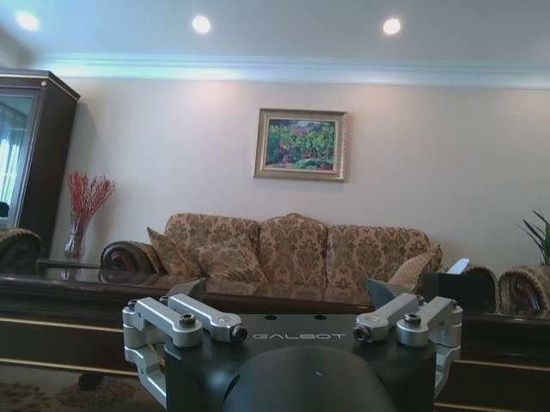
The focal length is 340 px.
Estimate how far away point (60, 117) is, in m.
3.061
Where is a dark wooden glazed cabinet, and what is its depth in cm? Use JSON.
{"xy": [26, 162], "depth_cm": 276.9}
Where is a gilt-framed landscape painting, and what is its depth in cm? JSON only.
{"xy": [302, 142], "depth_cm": 305.2}
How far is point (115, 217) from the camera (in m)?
3.055
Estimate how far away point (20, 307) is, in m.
0.812
